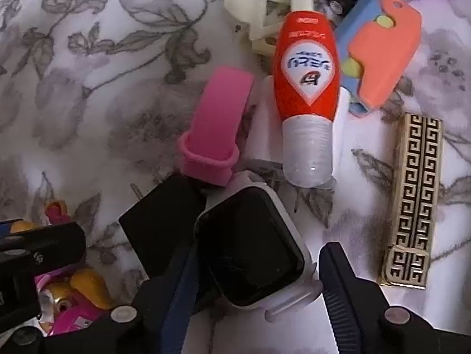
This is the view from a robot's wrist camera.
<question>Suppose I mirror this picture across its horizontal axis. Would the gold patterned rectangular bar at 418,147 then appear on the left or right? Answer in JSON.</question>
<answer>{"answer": "right"}</answer>
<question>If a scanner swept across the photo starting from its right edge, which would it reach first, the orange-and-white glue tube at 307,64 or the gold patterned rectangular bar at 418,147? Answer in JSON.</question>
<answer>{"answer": "the gold patterned rectangular bar"}</answer>
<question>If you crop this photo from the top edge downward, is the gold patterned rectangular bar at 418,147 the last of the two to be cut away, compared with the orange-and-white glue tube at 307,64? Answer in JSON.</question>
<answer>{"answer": "yes"}</answer>
